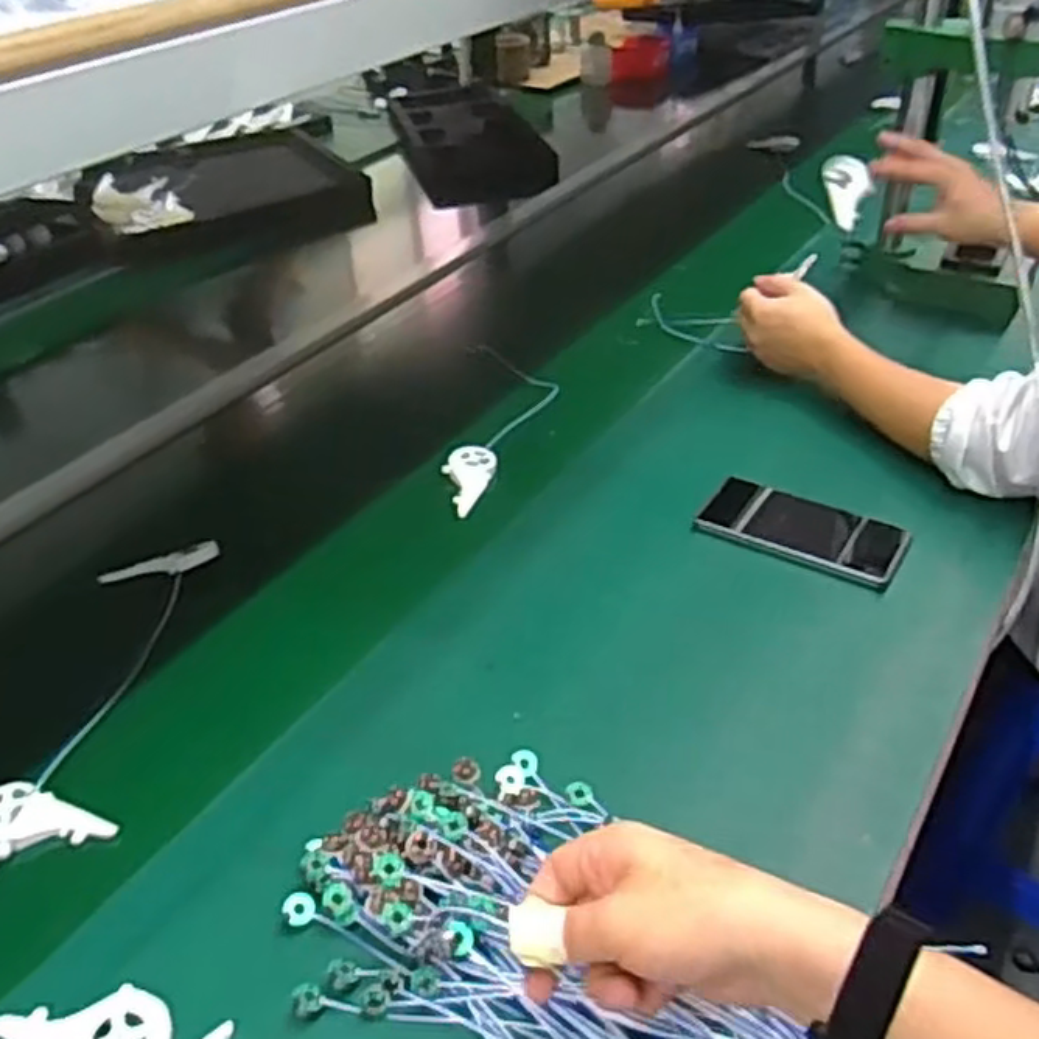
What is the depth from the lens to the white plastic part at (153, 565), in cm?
83.4
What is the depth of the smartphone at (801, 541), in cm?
82.6
